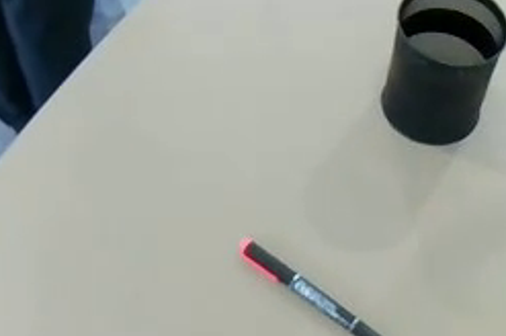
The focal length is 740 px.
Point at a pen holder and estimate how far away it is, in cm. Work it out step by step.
Location: (451, 35)
Endpoints: (394, 48), (488, 79)
Apparent size = sqrt((488 - 394)**2 + (79 - 48)**2) = 99 px
Actual size ~ 7.0 cm
Depth = focal length * actual size / apparent size = 740 * 7.0 / 99 = 52.3 cm
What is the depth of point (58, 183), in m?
0.556
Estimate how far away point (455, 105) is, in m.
0.539
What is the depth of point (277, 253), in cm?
54.0
